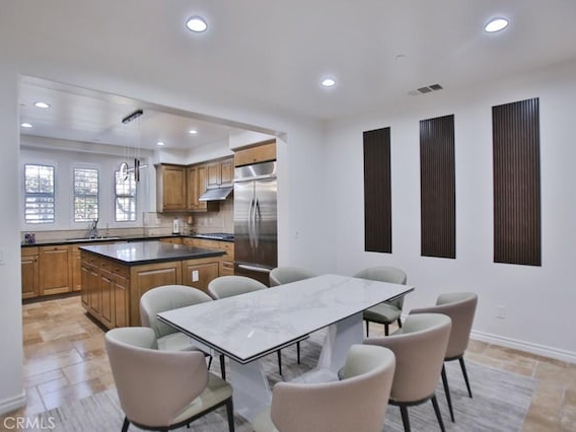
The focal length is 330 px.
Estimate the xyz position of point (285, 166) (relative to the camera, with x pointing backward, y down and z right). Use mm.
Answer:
(-4418, -650, -33)

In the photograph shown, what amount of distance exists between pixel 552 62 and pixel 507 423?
9.98 feet

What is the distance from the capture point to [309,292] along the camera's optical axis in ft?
8.61

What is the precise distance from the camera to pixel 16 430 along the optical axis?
2137mm

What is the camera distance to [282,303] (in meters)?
2.31

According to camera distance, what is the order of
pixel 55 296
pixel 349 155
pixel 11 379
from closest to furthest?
pixel 11 379 → pixel 349 155 → pixel 55 296

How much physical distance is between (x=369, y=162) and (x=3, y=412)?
4250mm

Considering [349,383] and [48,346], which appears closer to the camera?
[349,383]

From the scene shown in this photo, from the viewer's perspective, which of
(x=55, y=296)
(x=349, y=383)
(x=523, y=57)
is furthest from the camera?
(x=55, y=296)

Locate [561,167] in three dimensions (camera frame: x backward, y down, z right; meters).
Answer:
(-3.07, -0.44, 2.51)

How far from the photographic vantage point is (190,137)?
5.88 metres

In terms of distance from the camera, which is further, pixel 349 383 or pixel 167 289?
pixel 167 289

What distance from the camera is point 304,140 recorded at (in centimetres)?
462

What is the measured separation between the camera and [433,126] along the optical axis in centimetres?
385

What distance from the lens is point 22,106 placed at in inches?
164

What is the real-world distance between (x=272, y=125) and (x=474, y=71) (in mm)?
2205

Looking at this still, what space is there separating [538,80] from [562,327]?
2.32m

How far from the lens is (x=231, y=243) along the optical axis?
218 inches

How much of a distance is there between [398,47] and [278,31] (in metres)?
1.00

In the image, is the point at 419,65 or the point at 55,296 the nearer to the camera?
the point at 419,65

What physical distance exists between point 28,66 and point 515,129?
4221 mm

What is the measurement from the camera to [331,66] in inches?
120

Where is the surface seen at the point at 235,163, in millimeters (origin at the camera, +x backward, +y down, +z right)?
(-5219, -816, -814)
